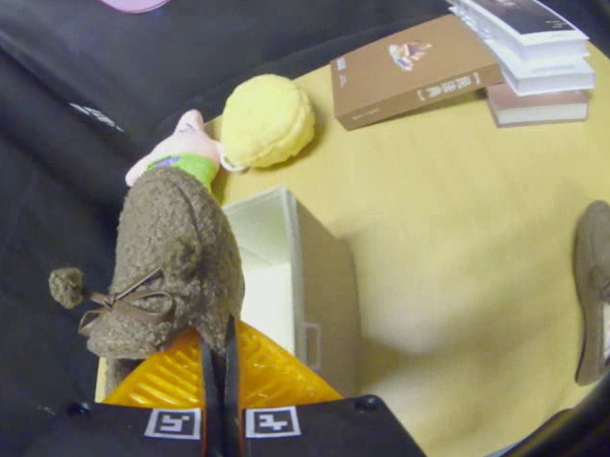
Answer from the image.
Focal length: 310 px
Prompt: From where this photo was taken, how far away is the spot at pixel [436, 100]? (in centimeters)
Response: ~38.7 cm

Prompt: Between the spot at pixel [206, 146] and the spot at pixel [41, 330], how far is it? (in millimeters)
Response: ~563 mm

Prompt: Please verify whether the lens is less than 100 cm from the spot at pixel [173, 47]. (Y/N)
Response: Y

